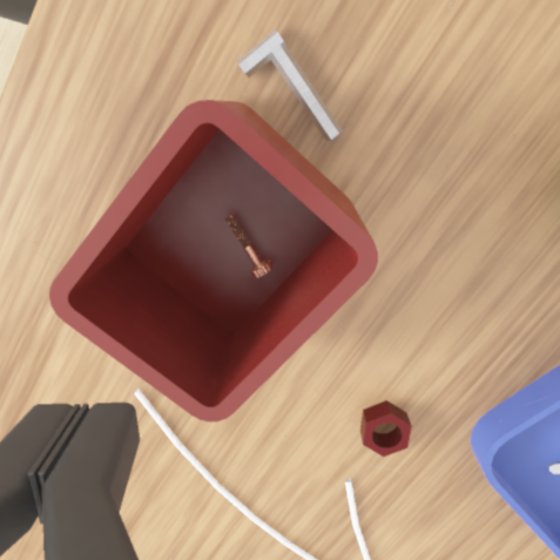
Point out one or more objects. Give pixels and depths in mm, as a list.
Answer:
- nut (389,438): 289 mm
- bolt (249,249): 248 mm
- bin (200,269): 261 mm
- hex key (292,79): 226 mm

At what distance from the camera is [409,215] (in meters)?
0.252

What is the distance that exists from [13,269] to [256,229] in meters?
0.134

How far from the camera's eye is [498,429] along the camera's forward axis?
10.70 inches

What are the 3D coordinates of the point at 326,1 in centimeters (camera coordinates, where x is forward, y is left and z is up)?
(22.2, -2.1, 12.2)

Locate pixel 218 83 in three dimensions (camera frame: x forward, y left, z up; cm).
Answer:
(23.4, 2.8, 9.1)

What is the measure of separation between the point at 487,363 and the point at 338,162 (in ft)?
0.456

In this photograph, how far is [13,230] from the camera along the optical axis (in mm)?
261

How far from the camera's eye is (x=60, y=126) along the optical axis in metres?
0.243

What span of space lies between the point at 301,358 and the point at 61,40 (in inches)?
7.74

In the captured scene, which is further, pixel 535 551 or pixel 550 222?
pixel 535 551

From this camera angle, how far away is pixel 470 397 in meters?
0.285

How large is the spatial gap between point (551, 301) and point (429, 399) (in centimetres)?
8.4

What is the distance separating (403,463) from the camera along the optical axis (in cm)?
30.1

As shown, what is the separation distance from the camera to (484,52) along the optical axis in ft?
0.743

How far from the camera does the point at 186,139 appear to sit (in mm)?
168
